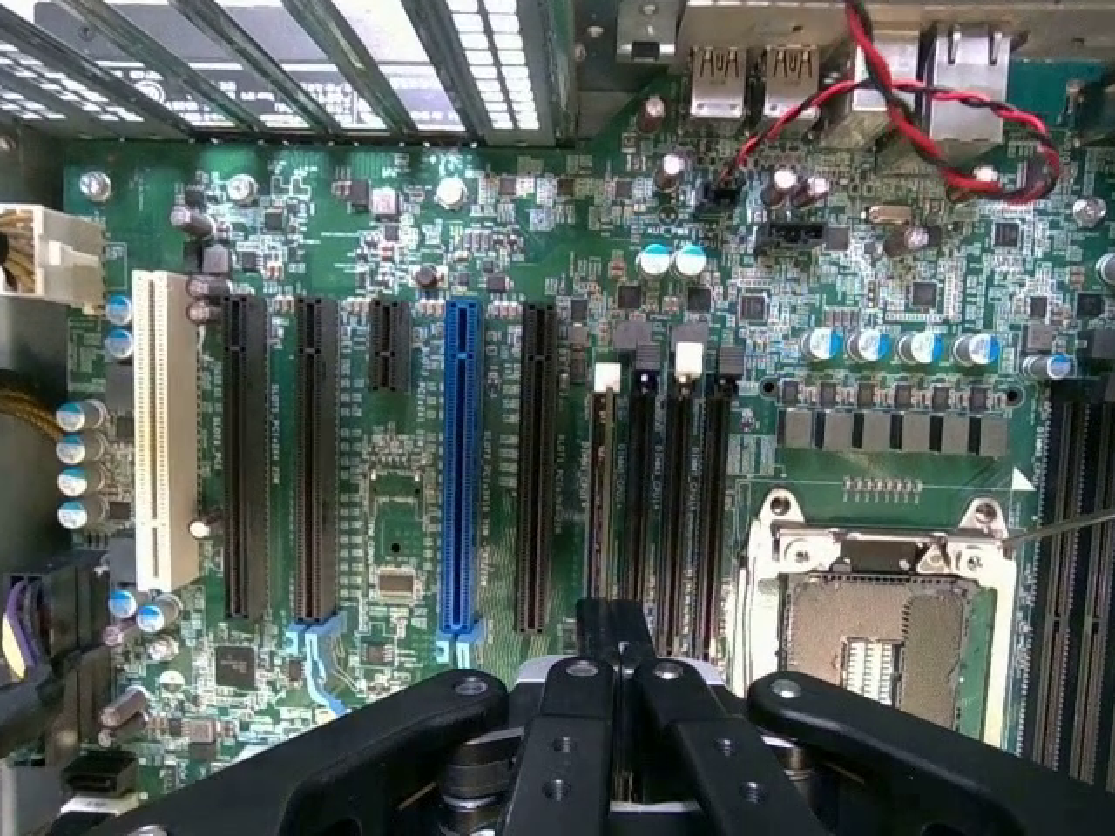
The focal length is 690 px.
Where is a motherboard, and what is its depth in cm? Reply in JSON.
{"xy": [431, 396], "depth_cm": 19.3}
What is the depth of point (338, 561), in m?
0.20
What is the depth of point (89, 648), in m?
0.19
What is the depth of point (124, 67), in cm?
14.6
